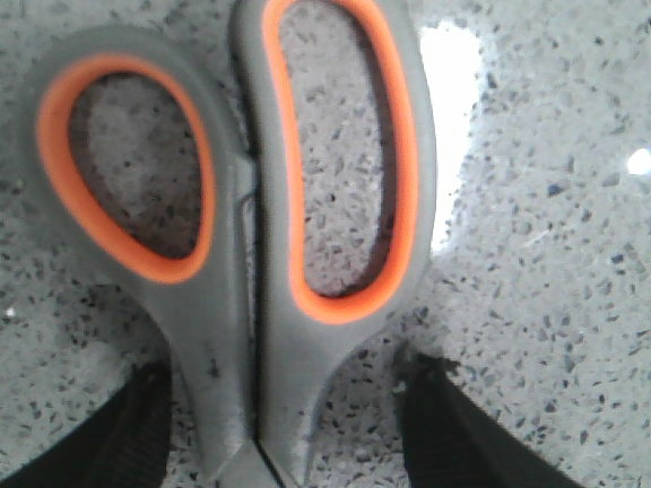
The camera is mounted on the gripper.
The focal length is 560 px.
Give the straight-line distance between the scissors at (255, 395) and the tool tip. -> Around 0.007 meters, I'd say.
